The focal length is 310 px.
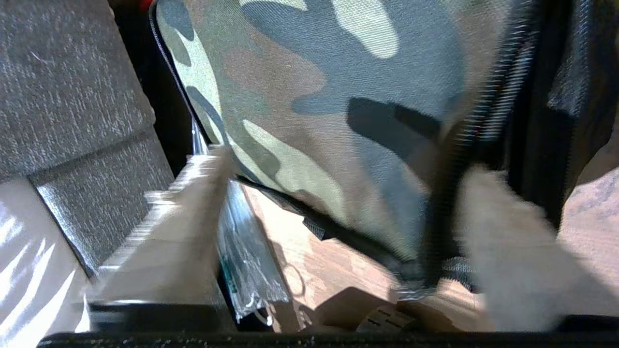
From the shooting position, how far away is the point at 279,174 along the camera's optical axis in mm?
273

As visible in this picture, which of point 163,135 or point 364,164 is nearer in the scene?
point 364,164

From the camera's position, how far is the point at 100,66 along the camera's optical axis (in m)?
0.542

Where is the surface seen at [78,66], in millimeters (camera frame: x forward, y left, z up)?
(520, 392, 185)

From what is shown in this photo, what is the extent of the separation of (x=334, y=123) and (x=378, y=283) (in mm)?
384

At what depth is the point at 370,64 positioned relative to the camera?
0.168m

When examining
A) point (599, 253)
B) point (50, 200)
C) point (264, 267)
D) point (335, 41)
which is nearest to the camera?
point (335, 41)

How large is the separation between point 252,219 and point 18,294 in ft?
1.378

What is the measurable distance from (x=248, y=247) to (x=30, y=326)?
403mm

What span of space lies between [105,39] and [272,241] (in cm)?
50.8

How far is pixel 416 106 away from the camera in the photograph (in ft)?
0.528

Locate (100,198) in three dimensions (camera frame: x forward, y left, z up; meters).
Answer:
(0.588, 0.398, -0.042)

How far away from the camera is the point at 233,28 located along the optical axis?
0.808 feet

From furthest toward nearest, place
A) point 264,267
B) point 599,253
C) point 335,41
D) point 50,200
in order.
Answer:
point 264,267 > point 50,200 > point 599,253 > point 335,41

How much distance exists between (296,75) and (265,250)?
594mm

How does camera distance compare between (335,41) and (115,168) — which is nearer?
(335,41)

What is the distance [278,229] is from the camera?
68.2 cm

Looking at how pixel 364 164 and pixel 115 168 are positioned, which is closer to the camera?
pixel 364 164

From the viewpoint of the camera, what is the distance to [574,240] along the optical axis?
29.1cm

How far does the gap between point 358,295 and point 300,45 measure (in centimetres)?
47.9

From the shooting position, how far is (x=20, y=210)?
519 mm

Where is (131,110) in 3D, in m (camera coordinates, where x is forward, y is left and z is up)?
(0.583, 0.338, 0.123)

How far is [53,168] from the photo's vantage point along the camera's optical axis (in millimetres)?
536
